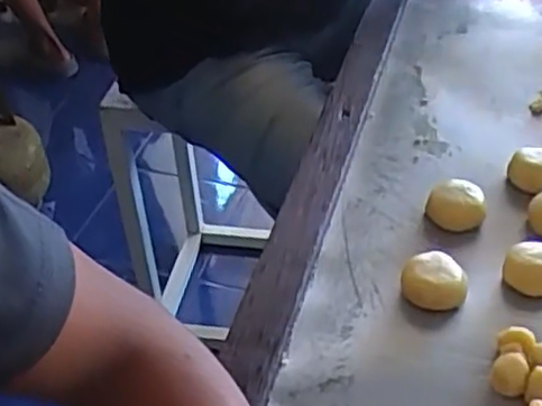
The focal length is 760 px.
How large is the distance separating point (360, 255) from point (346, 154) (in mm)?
101

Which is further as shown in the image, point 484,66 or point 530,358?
point 484,66

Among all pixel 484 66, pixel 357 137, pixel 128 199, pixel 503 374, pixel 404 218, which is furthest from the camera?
pixel 128 199

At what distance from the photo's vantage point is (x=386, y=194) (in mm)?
575

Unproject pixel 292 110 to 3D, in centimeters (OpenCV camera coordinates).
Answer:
(2.2, -9.5, 78.0)

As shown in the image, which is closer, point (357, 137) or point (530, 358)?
point (530, 358)

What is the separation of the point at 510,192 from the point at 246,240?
3.059ft

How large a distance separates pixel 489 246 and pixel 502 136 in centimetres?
12.6

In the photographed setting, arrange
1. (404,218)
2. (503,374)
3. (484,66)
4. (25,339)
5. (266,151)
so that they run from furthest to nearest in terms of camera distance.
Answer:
(266,151) > (484,66) > (404,218) > (503,374) > (25,339)

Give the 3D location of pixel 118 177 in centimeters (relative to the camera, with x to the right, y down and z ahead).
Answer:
(-23.2, -3.8, 115.5)

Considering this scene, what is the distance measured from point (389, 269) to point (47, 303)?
0.256 meters

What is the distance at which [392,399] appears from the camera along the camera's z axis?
438 mm

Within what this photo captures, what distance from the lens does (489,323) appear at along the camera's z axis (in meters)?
0.478

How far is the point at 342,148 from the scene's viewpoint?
0.601m

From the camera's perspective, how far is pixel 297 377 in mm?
446

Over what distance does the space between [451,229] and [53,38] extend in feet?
5.491

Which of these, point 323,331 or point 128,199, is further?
point 128,199

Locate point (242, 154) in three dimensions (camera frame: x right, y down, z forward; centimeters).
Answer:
(-3.1, -5.4, 85.0)

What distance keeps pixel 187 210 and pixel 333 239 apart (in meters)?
1.005

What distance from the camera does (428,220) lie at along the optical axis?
0.551 metres

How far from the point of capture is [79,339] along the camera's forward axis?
361 mm

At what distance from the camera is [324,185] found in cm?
57.3

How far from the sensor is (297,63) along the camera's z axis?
3.026 ft
